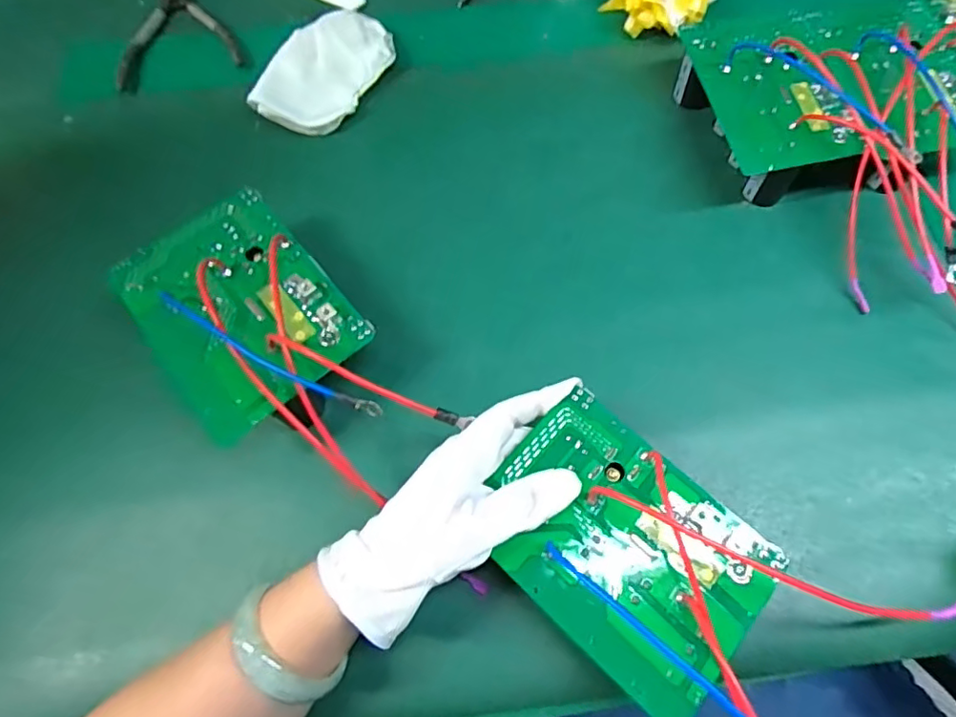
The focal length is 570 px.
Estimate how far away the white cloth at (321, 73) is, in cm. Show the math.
Endpoints: (368, 16), (280, 126)
Physical span ≈ 12.7 cm
Apparent span = √((368 - 280)² + (126 - 16)²) = 141 px
Distance from the camera = focal length · physical span / apparent span = 570 · 12.7 / 141 = 51.3 cm
